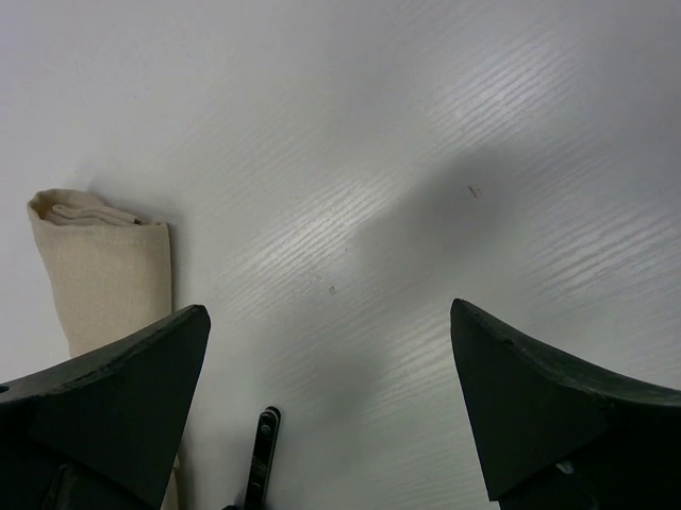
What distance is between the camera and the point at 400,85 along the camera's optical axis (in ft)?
0.652

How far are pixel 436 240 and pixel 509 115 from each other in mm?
66

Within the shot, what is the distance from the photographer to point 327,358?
0.804 ft

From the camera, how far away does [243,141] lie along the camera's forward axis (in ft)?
0.755

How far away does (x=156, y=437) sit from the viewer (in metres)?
0.108

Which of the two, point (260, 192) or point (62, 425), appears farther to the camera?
point (260, 192)

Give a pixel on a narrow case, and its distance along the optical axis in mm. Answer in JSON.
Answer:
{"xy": [106, 276], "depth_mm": 250}

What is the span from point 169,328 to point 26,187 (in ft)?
0.823

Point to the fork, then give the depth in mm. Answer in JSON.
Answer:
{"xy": [264, 446], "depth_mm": 268}

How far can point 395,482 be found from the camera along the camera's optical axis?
25.1 centimetres

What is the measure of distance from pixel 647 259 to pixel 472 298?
7.7cm

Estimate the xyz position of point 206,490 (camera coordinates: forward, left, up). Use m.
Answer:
(0.301, 0.098, -0.168)

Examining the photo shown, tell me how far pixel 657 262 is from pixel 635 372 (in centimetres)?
5.3

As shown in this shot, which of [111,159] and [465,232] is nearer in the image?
[465,232]

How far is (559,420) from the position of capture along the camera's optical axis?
0.245 feet

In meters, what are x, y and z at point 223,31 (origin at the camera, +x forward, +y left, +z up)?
(0.219, 0.062, 0.119)

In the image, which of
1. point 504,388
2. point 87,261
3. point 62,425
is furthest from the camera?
point 87,261

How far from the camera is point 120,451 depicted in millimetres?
91

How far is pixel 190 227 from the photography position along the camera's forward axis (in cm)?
25.3
